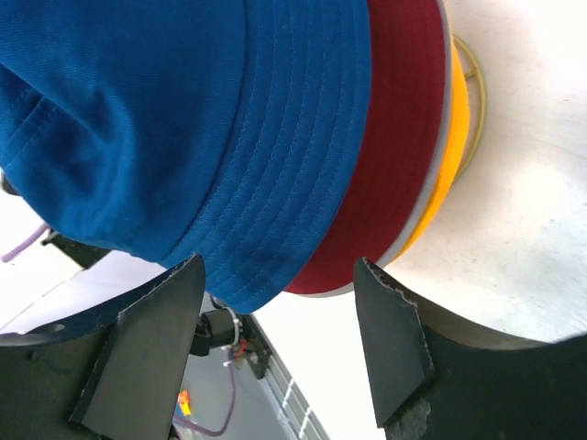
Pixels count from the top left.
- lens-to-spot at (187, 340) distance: 12.9 cm.
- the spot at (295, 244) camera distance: 15.7 cm.
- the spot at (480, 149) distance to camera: 25.2 cm.
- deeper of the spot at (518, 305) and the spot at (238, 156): The spot at (518, 305).
